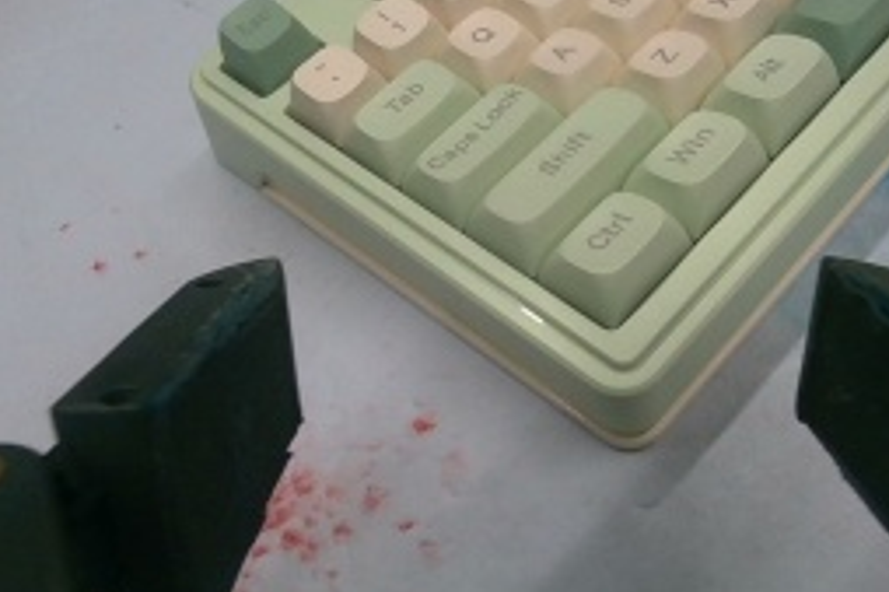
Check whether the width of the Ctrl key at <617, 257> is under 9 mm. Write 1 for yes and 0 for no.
0

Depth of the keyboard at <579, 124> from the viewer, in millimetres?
145 mm

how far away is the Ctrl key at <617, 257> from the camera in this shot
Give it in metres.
0.129 m

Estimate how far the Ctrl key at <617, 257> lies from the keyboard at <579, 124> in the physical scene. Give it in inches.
1.3 in

